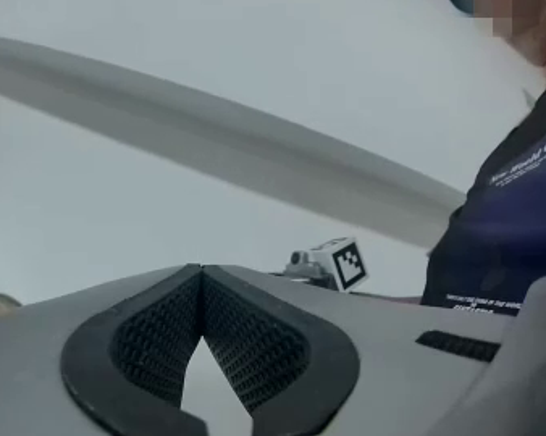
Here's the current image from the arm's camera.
* **farther target (point (160, 76), point (386, 165)):** Point (386, 165)
* **point (362, 52) depth (from camera):** 706 millimetres
* **point (291, 81) range from camera:** 614 millimetres
* **camera depth of point (105, 157):** 586 millimetres
* **point (223, 110) depth value:** 597 millimetres
